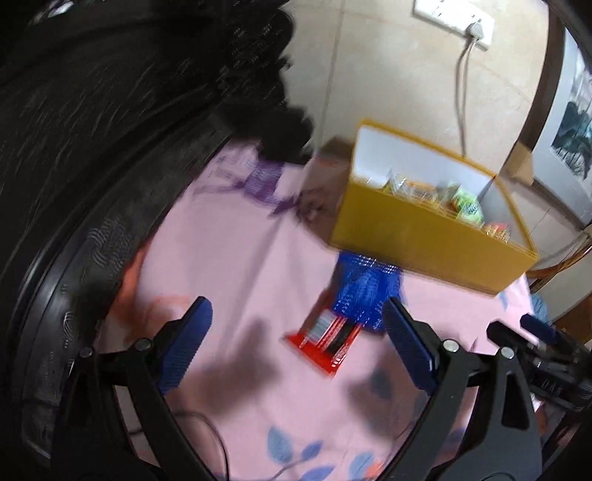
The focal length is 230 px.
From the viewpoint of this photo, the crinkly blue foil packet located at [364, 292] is 23.1cm away.
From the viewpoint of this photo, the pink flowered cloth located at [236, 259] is 29.1cm away.
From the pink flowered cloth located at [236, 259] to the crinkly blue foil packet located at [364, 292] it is 16.5cm.
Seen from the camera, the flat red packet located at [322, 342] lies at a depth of 21.4cm.
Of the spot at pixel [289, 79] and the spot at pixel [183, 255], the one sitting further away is the spot at pixel [289, 79].
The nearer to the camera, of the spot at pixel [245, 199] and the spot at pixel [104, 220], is the spot at pixel [104, 220].
